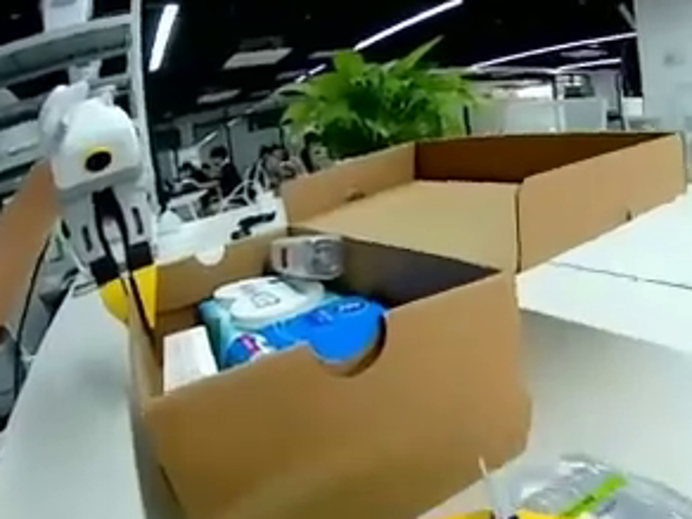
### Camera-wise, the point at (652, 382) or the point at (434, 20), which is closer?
point at (652, 382)

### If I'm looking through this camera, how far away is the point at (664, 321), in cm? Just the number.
30.9

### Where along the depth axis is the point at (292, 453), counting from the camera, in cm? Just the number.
16.2

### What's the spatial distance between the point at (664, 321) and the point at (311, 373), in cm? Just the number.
28.4

